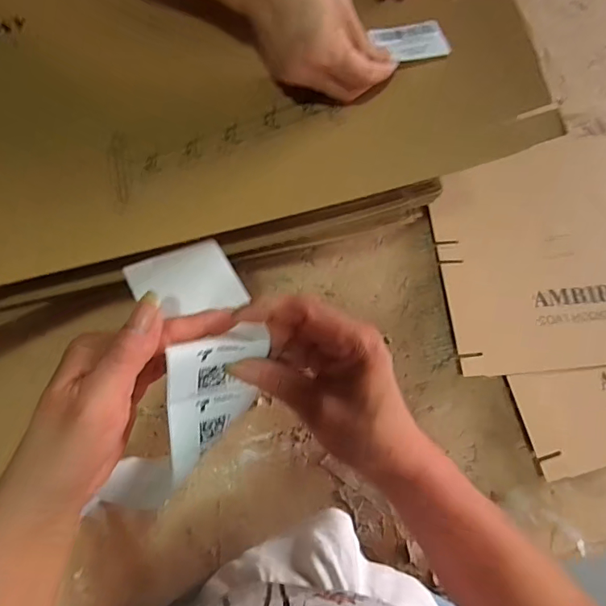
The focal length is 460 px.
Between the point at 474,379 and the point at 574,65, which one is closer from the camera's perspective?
the point at 474,379

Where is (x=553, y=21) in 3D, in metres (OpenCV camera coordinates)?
(0.410, -0.462, 0.752)

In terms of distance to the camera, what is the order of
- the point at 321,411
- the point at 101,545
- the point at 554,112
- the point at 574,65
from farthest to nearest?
1. the point at 574,65
2. the point at 101,545
3. the point at 554,112
4. the point at 321,411

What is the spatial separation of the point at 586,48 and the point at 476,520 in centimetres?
79.4

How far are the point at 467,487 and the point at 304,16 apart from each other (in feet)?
1.083

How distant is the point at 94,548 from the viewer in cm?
54.4

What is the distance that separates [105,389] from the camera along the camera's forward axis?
23.0 cm

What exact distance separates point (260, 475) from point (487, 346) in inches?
13.05

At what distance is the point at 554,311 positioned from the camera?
0.609 metres

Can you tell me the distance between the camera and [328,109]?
38.5 centimetres

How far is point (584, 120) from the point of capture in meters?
0.694

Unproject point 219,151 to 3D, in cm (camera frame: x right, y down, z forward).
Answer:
(-7.0, -12.7, 38.3)

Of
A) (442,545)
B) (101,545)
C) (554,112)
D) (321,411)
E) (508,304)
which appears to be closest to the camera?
(321,411)

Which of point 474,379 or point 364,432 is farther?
point 474,379

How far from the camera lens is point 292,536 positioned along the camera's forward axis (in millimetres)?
505

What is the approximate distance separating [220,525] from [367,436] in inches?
14.84

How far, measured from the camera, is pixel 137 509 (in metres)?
0.552

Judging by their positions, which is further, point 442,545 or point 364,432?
point 442,545

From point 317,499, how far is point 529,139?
451mm

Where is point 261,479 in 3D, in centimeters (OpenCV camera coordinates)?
(-5.1, 21.9, 56.8)

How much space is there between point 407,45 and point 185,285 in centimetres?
26.8

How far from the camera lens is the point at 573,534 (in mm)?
562

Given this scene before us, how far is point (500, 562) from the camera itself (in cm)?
28.9
